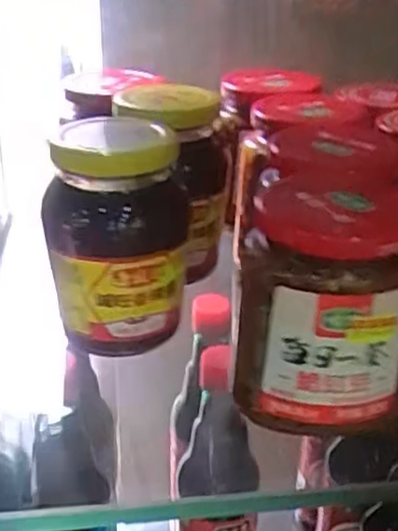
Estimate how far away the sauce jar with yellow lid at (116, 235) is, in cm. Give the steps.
Opposite edges: (114, 116), (114, 356)
Real span ≈ 11.9 cm
Span in pixels = 356 - 116 = 240 px
Focal length ≈ 700 px
Depth = focal length · real span / span in pixels = 700 · 11.9 / 240 = 34.7 cm
